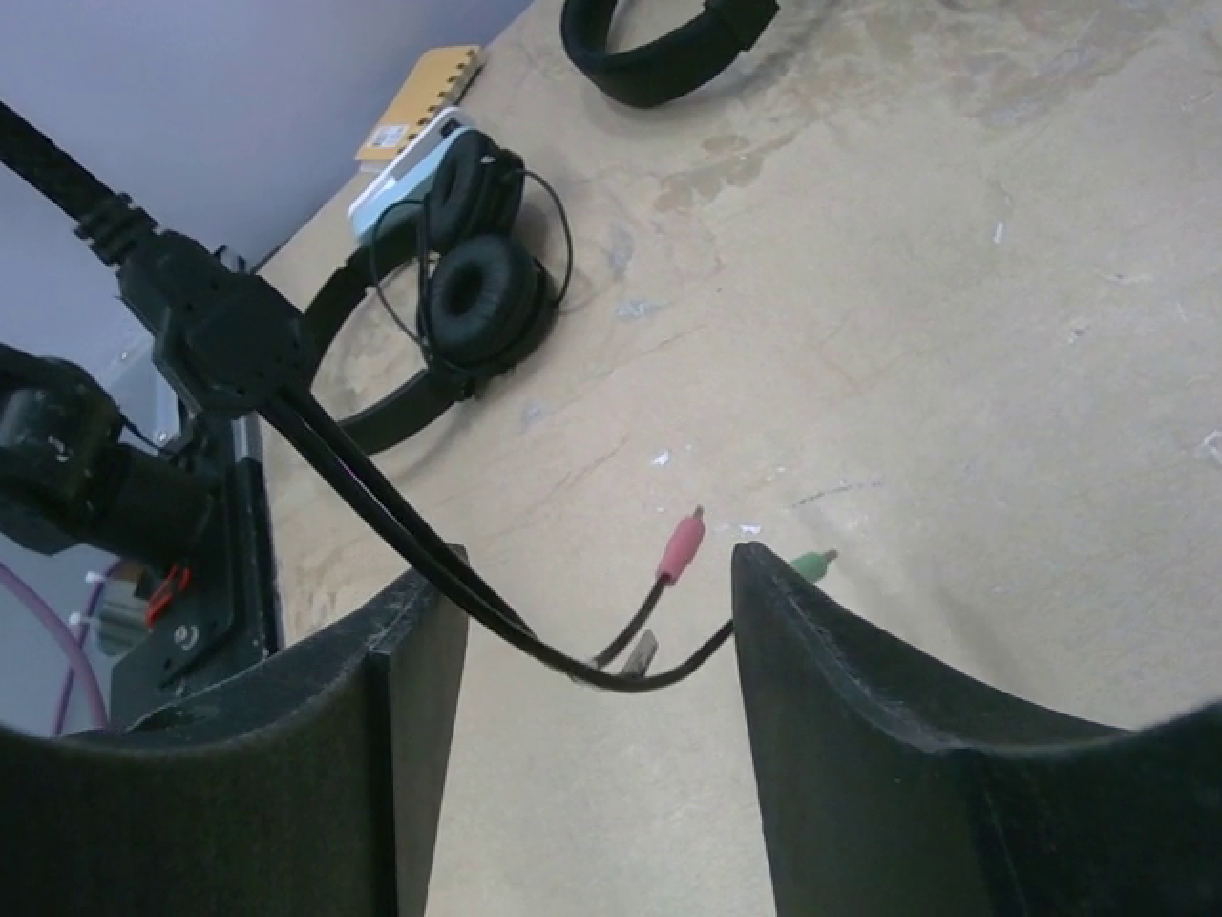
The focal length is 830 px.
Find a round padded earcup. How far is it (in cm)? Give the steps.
Position in the image: (476, 190)
Opposite edges: (474, 130), (474, 235)
Size in pixels = 235 - 130 = 105 px
True size ~ 5.6 cm
Depth = focal length * true size / size in pixels = 830 * 5.6 / 105 = 44.3 cm
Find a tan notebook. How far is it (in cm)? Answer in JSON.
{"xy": [447, 65], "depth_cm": 59.8}
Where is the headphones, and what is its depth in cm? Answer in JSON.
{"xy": [487, 297], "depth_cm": 39.7}
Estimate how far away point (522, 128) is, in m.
0.520
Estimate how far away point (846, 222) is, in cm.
34.3
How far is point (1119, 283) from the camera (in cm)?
26.8
